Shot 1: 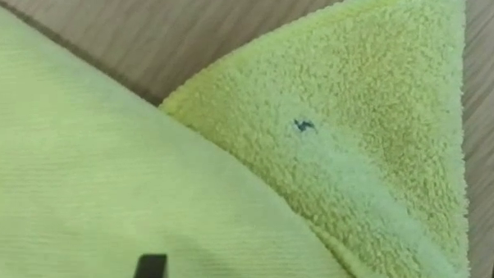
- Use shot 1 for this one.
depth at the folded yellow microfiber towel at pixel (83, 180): 18 cm
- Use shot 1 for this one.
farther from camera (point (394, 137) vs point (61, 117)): point (394, 137)
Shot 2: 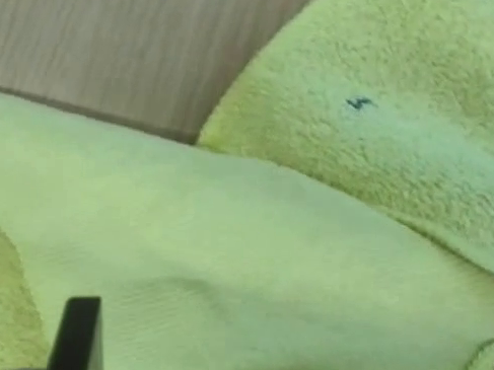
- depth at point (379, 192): 22 cm
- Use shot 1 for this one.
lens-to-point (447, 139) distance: 22 cm
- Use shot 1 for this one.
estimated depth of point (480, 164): 24 cm
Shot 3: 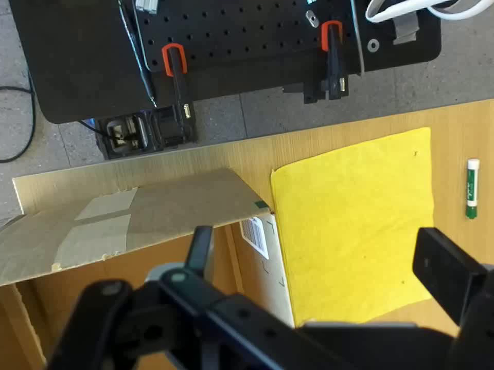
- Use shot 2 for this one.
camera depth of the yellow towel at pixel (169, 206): 20 cm
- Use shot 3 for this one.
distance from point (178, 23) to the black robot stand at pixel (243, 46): 10 cm
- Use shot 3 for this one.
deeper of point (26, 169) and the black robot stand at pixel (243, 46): point (26, 169)
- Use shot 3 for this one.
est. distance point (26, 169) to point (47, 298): 88 cm
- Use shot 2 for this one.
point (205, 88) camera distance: 25 cm
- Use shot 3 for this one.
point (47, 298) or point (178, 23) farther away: point (47, 298)
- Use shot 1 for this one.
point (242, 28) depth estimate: 22 cm
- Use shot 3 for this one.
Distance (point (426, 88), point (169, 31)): 133 cm
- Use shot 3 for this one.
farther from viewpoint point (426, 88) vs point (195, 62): point (426, 88)
